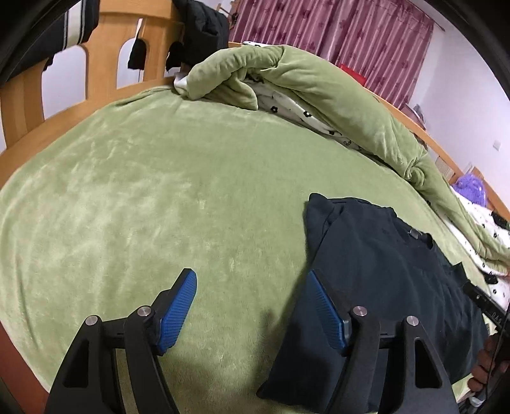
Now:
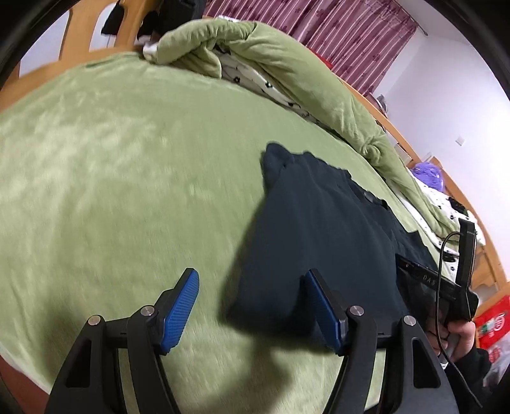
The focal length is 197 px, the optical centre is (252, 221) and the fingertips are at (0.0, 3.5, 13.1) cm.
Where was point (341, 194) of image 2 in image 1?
[384, 244]
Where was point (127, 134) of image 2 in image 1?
[163, 196]
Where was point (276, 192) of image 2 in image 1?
[318, 258]
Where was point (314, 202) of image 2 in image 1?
[356, 268]
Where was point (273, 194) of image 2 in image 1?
[315, 261]
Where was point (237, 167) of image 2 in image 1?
[278, 229]
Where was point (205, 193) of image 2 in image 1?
[244, 266]
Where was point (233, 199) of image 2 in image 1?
[273, 271]
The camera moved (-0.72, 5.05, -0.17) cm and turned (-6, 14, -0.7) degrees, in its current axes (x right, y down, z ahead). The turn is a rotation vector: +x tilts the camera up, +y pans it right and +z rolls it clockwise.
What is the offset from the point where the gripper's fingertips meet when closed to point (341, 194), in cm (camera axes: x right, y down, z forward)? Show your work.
Match in image 1: (384, 244)
Lens distortion: too large to triangulate
Estimated depth ≈ 24.9 cm
Right of the camera ≈ 12.3 cm
Down from the camera ≈ -3.8 cm
From the fingertips = (right, down, depth) − fingertips = (12.3, -3.8, 24.9) − (0.0, 3.5, 13.1) = (12.3, -7.3, 11.8) cm
Between the fingers? no
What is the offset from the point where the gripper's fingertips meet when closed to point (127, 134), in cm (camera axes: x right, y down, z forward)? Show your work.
Match in image 1: (163, 196)
Lens distortion: too large to triangulate
Estimated depth ≈ 18.2 cm
Right of the camera ≈ -14.8 cm
Down from the camera ≈ -10.4 cm
From the fingertips = (right, down, depth) − fingertips = (-14.8, -10.4, 18.2) − (0.0, 3.5, 13.1) = (-14.8, -13.9, 5.1) cm
Between the fingers? no
